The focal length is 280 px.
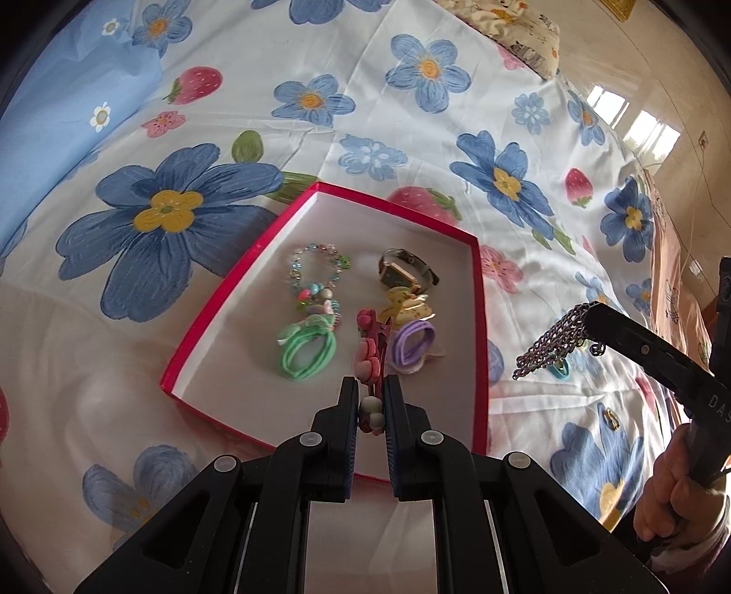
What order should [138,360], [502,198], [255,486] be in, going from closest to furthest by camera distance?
1. [255,486]
2. [138,360]
3. [502,198]

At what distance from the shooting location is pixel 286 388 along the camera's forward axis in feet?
0.608

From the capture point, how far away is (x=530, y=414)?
21.7 centimetres

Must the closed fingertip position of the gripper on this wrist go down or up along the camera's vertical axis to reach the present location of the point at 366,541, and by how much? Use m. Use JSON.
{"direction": "down", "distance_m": 0.093}

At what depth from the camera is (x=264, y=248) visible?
24.3cm

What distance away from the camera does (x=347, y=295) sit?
0.251 metres

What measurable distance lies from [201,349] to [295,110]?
0.423 m

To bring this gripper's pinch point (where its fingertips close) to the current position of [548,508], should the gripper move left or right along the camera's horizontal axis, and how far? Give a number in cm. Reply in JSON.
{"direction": "right", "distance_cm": 4.5}

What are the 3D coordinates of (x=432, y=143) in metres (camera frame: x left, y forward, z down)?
(-0.122, 0.472, -0.333)

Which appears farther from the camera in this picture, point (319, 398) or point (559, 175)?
point (559, 175)

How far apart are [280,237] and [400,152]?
0.910 ft

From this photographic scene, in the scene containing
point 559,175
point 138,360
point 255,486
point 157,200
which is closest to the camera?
point 255,486

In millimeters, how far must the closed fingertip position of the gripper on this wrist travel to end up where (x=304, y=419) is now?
72

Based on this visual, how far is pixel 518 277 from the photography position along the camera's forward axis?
351mm

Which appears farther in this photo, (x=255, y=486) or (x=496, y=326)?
(x=496, y=326)

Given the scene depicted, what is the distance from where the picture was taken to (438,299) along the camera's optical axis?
0.275 meters

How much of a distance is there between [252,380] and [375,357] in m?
0.105

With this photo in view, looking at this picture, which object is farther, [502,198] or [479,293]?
[502,198]

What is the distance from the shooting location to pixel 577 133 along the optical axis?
467 mm

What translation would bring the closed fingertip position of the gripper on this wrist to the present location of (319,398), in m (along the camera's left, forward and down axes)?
(0.035, 0.057, 0.024)

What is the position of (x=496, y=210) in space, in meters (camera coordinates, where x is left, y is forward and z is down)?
(-0.222, 0.440, -0.181)

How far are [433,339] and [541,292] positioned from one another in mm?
230

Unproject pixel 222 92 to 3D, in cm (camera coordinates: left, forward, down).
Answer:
(26.7, 33.9, -39.9)

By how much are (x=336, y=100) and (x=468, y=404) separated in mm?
506

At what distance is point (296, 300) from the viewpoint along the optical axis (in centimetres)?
23.3

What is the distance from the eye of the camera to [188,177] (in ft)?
0.875

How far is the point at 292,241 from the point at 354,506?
0.793 ft
